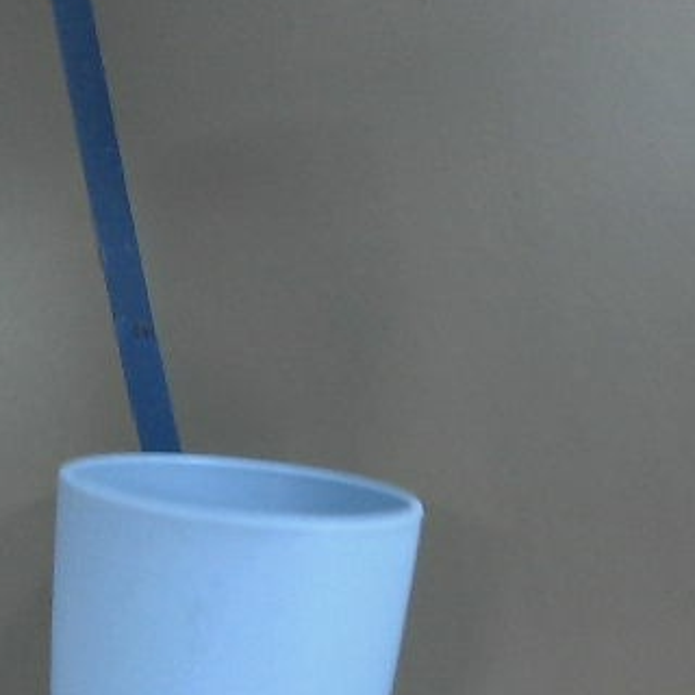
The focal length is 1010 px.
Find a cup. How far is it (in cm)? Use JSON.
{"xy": [231, 594], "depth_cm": 18.3}
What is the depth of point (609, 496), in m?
0.27
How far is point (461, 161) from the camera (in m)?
0.27
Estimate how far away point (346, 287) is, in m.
0.27
